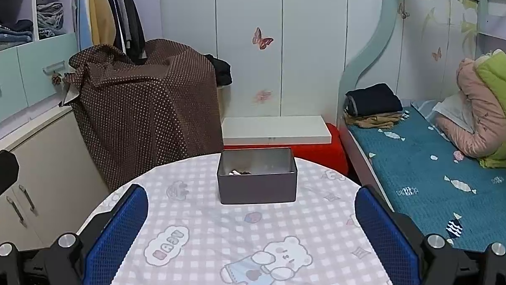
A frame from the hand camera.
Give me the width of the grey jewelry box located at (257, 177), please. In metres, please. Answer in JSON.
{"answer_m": 0.141}
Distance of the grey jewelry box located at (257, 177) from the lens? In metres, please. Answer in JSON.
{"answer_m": 0.445}
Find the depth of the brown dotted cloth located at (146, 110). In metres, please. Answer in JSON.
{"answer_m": 0.872}
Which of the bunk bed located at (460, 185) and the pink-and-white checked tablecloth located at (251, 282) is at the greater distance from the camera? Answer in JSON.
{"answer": "bunk bed"}
